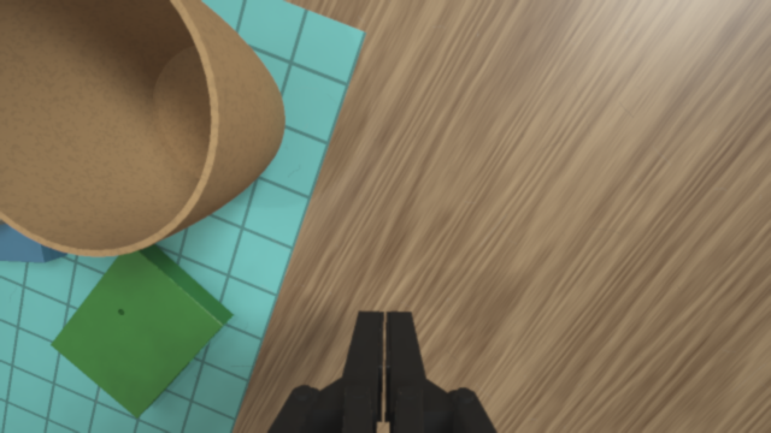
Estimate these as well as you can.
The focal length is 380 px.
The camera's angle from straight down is 14°.
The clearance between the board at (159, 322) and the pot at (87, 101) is 0.047m.
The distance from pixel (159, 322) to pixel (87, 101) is 0.127m.
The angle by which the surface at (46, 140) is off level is 84°.
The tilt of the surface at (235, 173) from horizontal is 86°.
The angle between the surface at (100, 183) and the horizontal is 81°.
